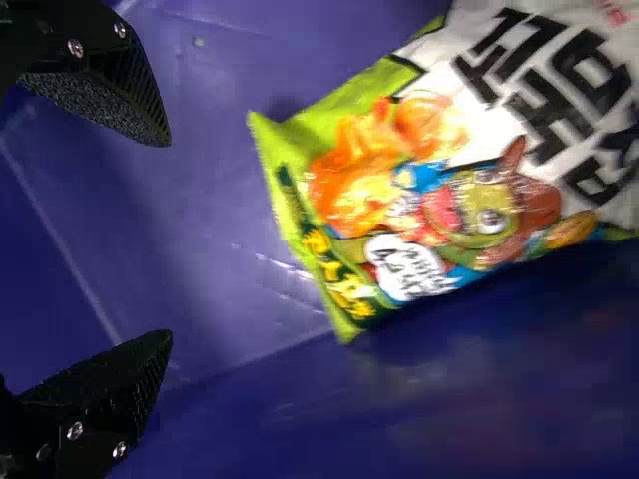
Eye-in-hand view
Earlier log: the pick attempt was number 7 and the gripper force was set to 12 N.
Q1. Could you work out the distance between the spot at (552, 242) and the spot at (271, 200) in centimetres? No need to be exact. Return JSON.
A1. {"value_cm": 20}

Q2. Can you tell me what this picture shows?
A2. A gripper with two black fingers is near a colourful snack packet with a cartoon on it, lying on a blue-purple surface.

Q3. What's the distance from my viewpoint to the spot at (485, 184) in centimetres? No need to be exact. Return JSON.
A3. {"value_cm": 22}

Q4. Of the two, the spot at (552, 242) and the point at (190, 269), which one is farther back? Return JSON.
A4. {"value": "point at (190, 269)"}

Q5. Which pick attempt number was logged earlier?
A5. Number 7

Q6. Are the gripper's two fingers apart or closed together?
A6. The two fingers are apart, with a gap between them.

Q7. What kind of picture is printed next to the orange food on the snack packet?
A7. A cartoon character with big eyes

